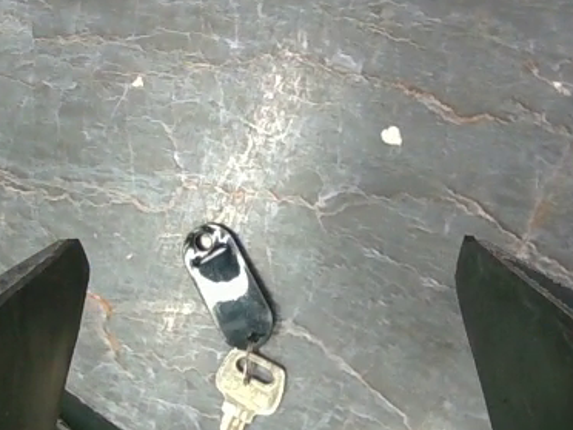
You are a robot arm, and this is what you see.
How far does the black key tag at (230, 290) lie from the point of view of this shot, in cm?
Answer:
Approximately 24.1 cm
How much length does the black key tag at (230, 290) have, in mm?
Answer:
Approximately 48 mm
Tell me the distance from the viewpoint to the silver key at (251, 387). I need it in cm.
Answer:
Approximately 24.1 cm
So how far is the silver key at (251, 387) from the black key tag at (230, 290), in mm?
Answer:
Approximately 36 mm
